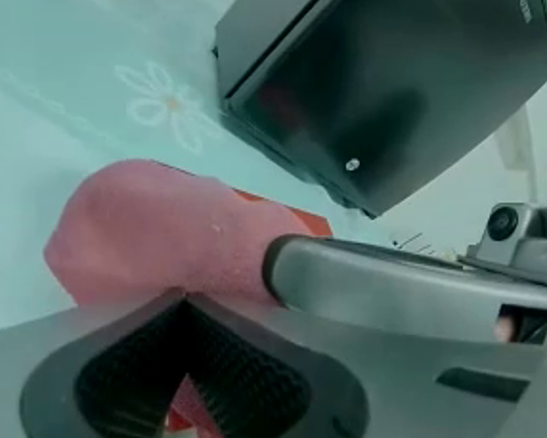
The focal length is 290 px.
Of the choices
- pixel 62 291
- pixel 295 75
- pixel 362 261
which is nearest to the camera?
pixel 362 261

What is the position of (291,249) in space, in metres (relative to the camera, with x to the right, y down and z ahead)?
(0.006, 0.010, 0.102)

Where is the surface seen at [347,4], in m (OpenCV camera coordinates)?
(0.094, -0.221, 0.265)

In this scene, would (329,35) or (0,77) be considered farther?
(329,35)

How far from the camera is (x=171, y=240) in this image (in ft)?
0.371

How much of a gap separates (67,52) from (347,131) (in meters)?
0.370

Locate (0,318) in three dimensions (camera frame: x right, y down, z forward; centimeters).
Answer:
(-12.7, 6.0, 10.4)

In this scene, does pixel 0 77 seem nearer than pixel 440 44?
Yes

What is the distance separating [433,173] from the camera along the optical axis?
0.524 metres

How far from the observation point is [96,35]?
0.843 ft

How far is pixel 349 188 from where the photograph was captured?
0.504 m

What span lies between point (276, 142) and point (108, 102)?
0.772 feet

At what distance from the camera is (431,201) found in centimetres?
187.4

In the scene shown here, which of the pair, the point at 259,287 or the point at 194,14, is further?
the point at 194,14

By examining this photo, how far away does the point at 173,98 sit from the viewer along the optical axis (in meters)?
0.318

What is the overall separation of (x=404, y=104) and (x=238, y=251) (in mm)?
366

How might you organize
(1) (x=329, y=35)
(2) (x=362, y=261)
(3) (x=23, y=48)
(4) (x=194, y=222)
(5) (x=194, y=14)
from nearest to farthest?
1. (2) (x=362, y=261)
2. (4) (x=194, y=222)
3. (3) (x=23, y=48)
4. (1) (x=329, y=35)
5. (5) (x=194, y=14)

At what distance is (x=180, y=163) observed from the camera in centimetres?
27.2

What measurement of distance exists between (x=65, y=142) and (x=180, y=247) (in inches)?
5.80

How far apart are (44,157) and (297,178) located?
1.195ft

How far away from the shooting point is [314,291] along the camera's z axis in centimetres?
9.7

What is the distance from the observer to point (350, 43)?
0.300m

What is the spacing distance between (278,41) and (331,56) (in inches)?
2.65
